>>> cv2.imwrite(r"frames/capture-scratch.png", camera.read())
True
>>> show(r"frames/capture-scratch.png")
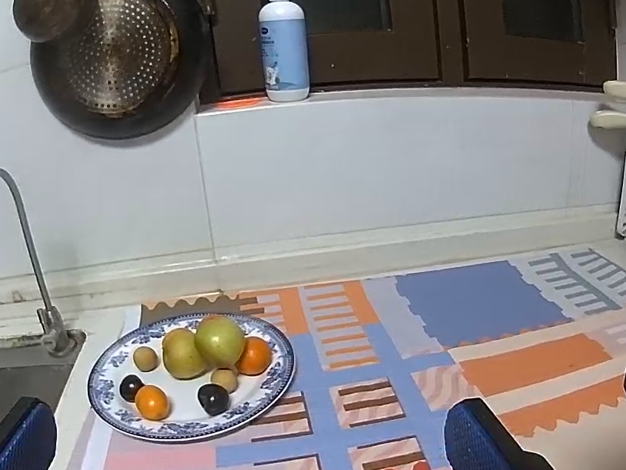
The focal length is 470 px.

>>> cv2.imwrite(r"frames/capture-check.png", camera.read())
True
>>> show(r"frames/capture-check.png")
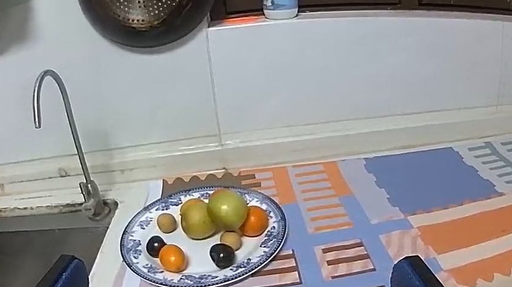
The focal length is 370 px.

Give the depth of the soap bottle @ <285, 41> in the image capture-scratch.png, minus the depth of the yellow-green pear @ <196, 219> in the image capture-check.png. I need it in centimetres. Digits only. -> 9.8
